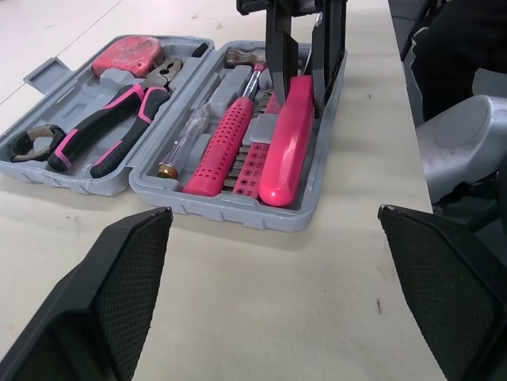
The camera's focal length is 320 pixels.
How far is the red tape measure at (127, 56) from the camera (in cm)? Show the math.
True size ≈ 6.2 cm
Edge pixels: (96, 58), (163, 55)
Size in the image = √((163 − 96)² + (58 − 55)²) = 67 px
Depth = focal length × true size / size in the image = 320 × 6.2 / 67 = 29.6 cm
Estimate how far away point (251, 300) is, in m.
0.160
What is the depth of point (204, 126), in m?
0.234
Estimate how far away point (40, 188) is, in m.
0.234
